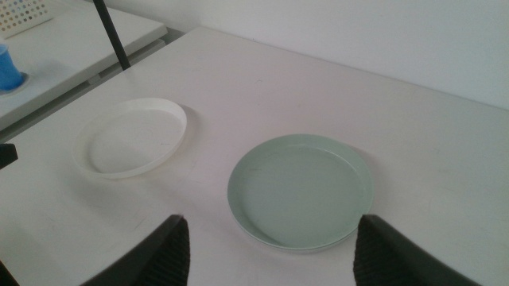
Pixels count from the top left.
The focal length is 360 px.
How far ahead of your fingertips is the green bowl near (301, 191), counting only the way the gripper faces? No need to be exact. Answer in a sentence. The forward distance from the fingertips along the gripper's axis to the green bowl near (301, 191) is 32 cm.
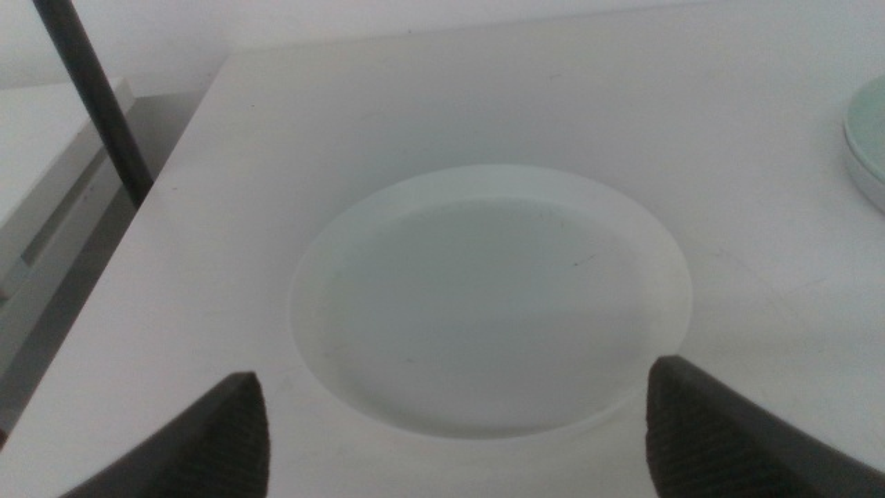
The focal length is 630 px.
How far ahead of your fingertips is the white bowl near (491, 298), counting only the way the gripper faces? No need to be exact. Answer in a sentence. The forward distance from the fingertips along the gripper's axis to the white bowl near (491, 298) is 18 cm.
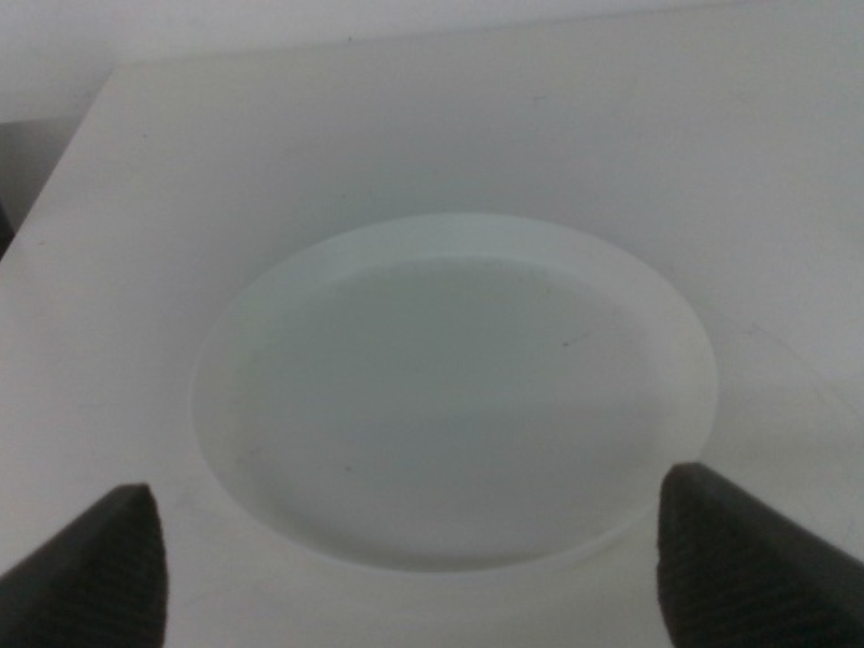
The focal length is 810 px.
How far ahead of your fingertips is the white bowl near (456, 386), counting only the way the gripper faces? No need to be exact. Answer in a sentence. The forward distance from the fingertips along the gripper's axis to the white bowl near (456, 386) is 18 cm.
